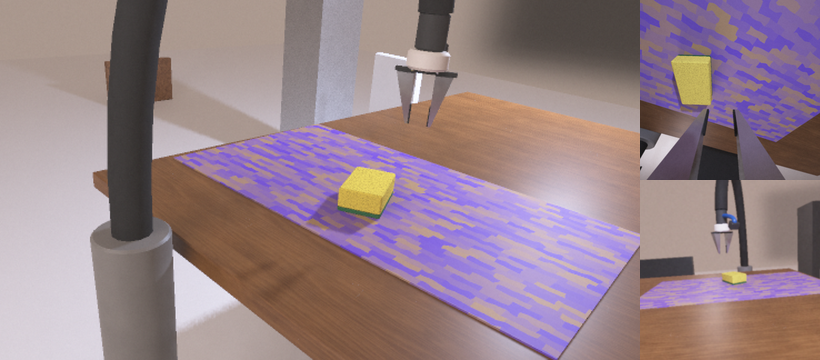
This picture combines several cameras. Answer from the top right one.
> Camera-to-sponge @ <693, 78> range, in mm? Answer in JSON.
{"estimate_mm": 188}
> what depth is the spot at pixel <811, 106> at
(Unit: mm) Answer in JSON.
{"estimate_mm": 291}
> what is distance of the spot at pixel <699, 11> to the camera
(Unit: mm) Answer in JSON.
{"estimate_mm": 161}
